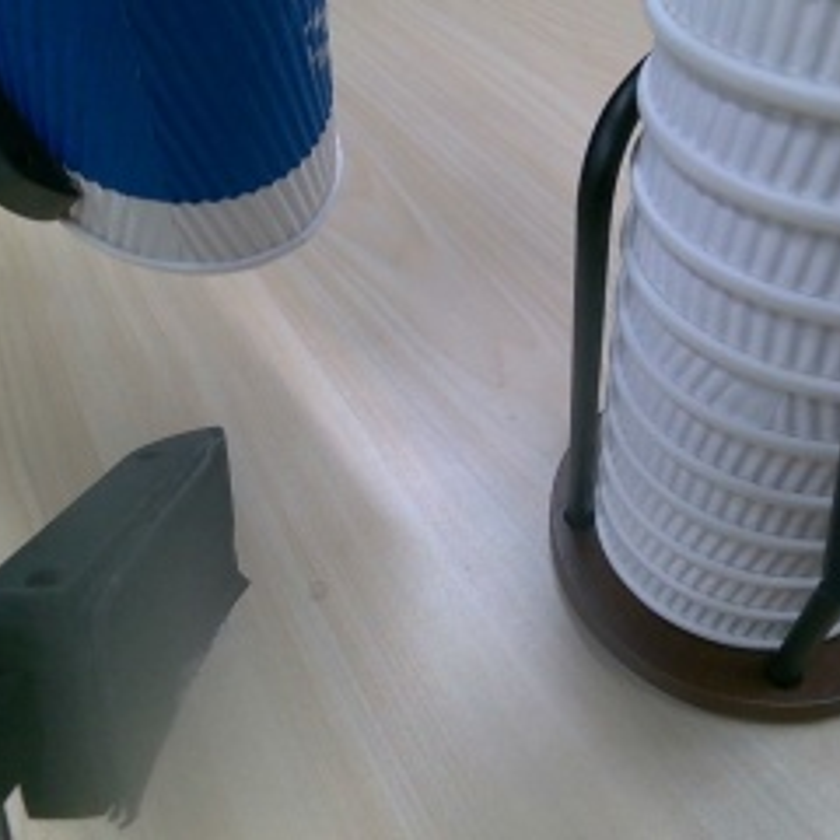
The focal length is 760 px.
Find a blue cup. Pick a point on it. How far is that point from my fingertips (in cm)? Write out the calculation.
Where the fingertips would meet: at (520, 463), depth ~ 11.2 cm
Blue cup: at (169, 92), depth ~ 13.3 cm
Forward = object depth - fingertip depth = 13.3 - 11.2 = 2.1 cm
Right of the fingertips ~ -6.0 cm
Down from the fingertips ~ -6.4 cm
Total distance = sqrt(forward**2 + right**2 + down**2) = sqrt(2.1**2 + (-6.0)**2 + (-6.4)**2) = 9.0 cm
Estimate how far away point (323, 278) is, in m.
0.312
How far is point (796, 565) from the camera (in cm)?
15.6
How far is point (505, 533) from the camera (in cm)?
22.7
